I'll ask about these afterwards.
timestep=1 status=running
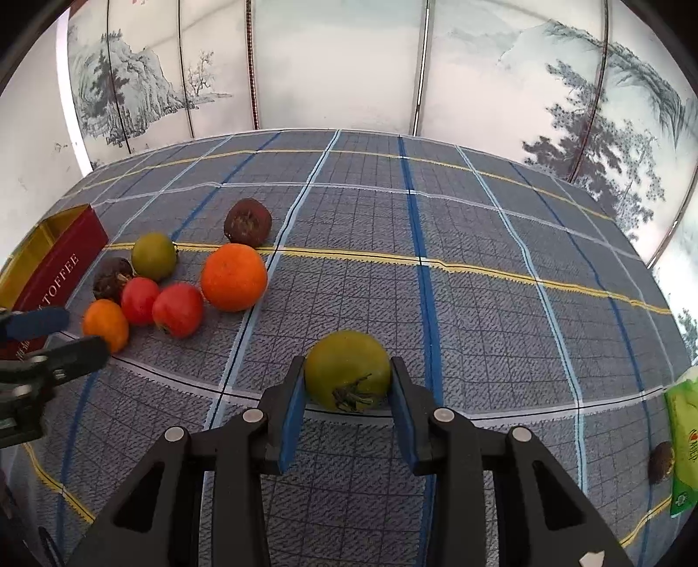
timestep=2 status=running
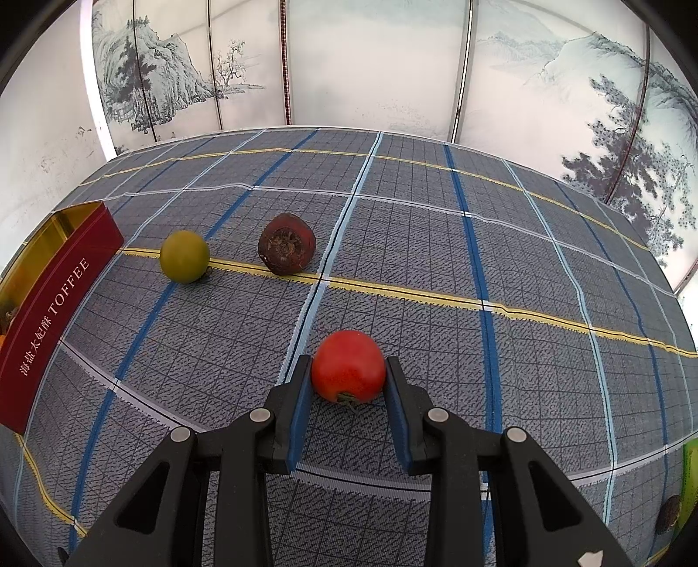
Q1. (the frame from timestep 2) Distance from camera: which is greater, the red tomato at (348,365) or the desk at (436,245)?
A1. The desk

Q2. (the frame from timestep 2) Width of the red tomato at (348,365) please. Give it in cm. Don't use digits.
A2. Three centimetres

